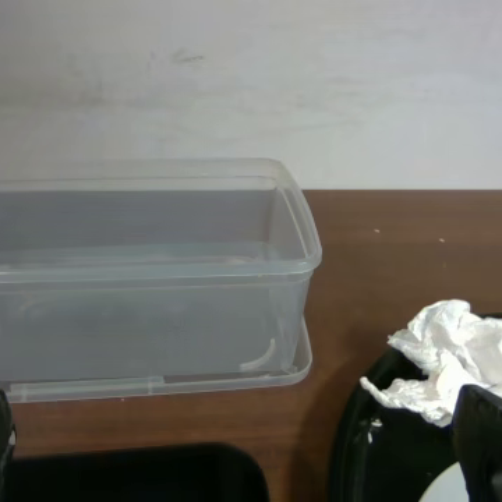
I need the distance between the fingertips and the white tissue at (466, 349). 25.6 cm
